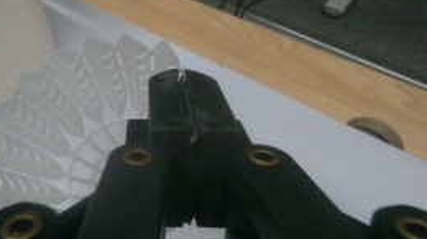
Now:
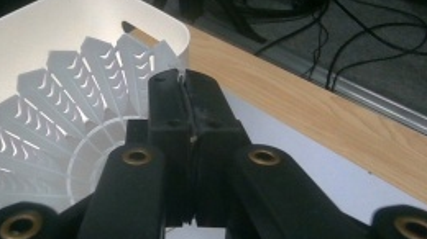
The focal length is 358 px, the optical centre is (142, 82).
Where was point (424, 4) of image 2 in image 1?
out of view
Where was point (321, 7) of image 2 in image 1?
out of view
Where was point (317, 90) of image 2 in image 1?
[188, 2]
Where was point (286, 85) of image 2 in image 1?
[159, 1]
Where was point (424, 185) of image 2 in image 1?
[269, 73]
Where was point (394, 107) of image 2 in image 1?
[293, 35]
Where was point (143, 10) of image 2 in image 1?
out of view
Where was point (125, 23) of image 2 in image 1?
out of view
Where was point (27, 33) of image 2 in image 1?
out of view
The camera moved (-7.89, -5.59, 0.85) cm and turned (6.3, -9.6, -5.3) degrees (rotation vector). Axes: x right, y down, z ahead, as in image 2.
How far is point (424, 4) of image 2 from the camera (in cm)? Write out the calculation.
In image 1: out of view, so can't triangulate
Depth ~ 152.5 cm
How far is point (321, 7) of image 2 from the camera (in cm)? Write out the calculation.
In image 1: out of view, so can't triangulate
Depth ~ 161.6 cm
